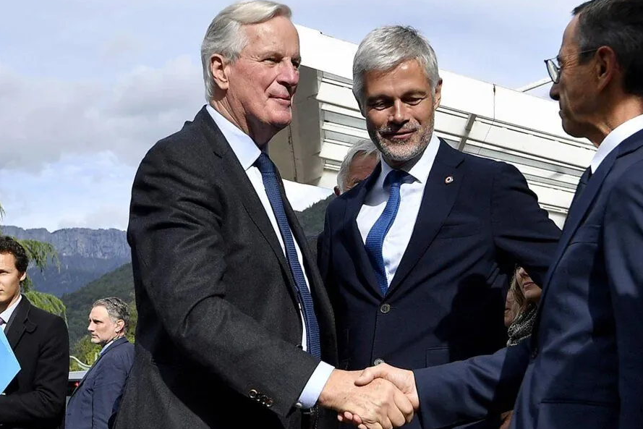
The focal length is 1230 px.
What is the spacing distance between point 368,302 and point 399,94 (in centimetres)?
69

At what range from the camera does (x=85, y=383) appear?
10052mm

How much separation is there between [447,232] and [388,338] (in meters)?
0.38

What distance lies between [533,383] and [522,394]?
0.20 feet

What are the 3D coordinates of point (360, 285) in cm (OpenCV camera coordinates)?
(12, 22, 389)

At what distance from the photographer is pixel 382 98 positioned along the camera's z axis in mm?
4036

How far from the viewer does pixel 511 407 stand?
3.60m

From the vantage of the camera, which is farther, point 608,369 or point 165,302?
point 165,302

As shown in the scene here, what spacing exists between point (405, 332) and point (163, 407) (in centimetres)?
79

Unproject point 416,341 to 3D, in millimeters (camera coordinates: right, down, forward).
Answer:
(289, 386, 3751)

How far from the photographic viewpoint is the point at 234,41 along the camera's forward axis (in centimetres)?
391

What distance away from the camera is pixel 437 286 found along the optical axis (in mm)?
3765

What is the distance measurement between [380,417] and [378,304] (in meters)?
0.46

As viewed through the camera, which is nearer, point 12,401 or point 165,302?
point 165,302

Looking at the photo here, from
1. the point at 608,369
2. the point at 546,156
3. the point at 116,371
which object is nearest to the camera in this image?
the point at 608,369

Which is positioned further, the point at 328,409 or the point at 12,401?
the point at 12,401

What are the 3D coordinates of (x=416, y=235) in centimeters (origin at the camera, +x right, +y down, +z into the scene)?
(30, 7, 383)

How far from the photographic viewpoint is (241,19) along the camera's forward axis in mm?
3919

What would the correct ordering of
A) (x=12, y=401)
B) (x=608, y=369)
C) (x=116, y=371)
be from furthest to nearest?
1. (x=116, y=371)
2. (x=12, y=401)
3. (x=608, y=369)

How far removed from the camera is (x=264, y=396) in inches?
133

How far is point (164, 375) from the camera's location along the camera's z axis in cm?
347

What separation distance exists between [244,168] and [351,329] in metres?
0.62

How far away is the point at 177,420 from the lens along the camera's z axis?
341cm
